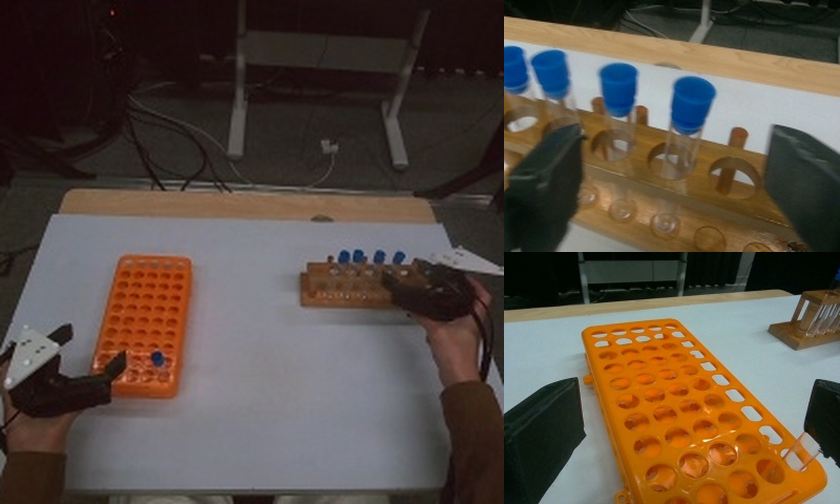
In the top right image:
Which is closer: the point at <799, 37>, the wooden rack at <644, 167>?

wooden rack at <644, 167>

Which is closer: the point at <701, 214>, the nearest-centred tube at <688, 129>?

nearest-centred tube at <688, 129>

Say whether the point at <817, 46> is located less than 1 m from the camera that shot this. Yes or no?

no

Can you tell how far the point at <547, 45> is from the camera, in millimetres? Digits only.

409

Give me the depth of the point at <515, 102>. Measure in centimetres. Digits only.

13.6

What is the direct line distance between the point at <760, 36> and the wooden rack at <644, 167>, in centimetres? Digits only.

170.1

